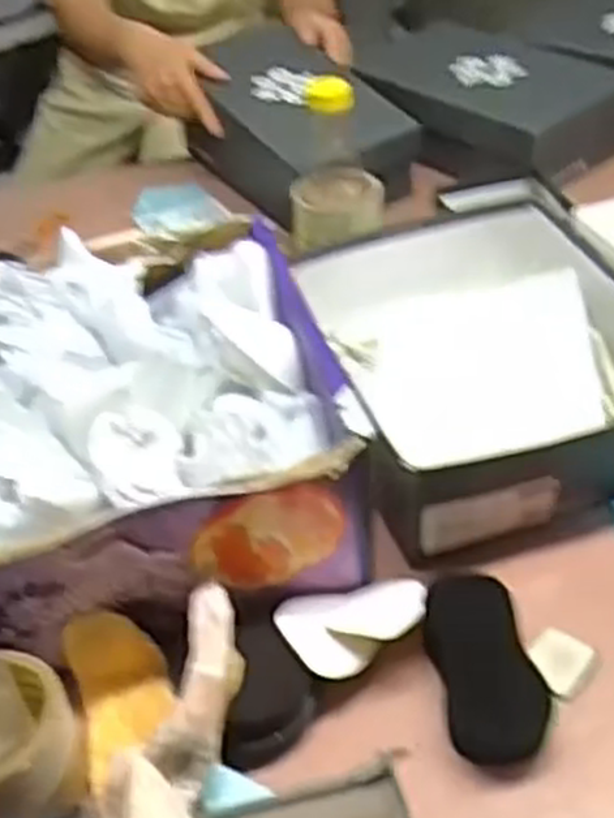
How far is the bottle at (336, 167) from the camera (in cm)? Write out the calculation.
Endpoints: (332, 74), (338, 244)
Actual size ≈ 16.7 cm
Size in pixels = √((338 − 332)² + (244 − 74)²) = 170 px
Focal length ≈ 990 px
Distance from the camera = focal length × actual size ÷ size in pixels = 990 × 16.7 ÷ 170 = 97.3 cm
